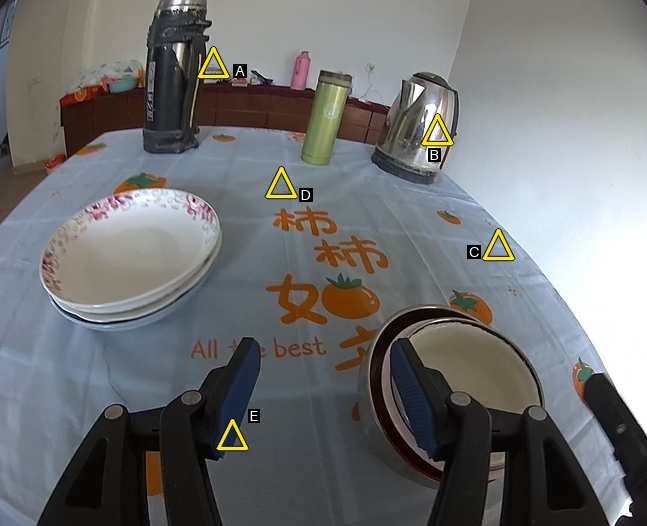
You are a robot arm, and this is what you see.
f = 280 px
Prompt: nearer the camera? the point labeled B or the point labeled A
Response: the point labeled B

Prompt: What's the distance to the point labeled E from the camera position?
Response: 72 millimetres

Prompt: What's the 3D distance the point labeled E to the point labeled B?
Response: 630 millimetres

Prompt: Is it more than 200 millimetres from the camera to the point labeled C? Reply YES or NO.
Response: YES

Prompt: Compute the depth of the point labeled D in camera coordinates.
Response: 425 millimetres

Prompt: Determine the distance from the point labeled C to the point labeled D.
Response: 397 millimetres

